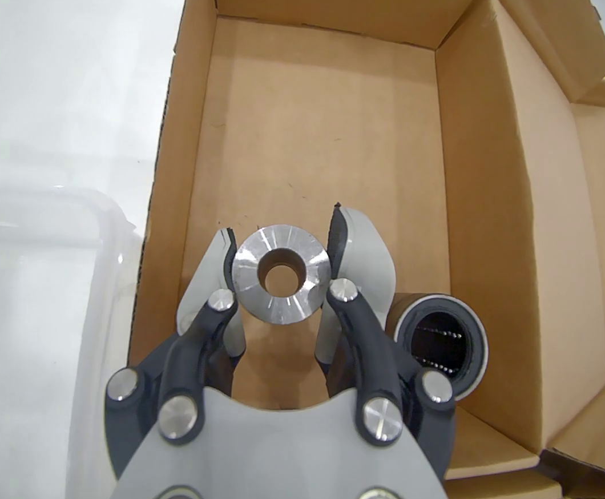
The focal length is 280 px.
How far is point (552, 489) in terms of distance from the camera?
0.464 feet

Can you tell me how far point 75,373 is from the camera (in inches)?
6.83

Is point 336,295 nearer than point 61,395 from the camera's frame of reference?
Yes

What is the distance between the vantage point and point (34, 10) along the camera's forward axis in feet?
0.637

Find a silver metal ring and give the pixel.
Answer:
(279, 308)

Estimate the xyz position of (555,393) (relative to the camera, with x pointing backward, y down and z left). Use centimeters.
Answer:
(-15.4, 8.3, -14.5)

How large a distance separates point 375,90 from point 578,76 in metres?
0.232

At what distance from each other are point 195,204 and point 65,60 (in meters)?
0.168

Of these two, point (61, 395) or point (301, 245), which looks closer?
point (301, 245)

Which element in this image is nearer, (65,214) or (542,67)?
(65,214)

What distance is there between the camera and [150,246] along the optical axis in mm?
130

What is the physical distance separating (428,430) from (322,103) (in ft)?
0.739

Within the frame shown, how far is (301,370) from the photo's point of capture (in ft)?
0.635

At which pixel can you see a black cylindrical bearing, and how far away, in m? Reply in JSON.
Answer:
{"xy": [442, 341], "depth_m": 0.150}

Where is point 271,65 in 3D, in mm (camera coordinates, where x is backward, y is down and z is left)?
(-216, -154, 26)

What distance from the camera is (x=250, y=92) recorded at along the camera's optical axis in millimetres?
210

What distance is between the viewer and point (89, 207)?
18.6 centimetres

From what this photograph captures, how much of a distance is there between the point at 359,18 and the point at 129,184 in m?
0.234

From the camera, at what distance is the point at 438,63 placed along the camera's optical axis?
23.9cm
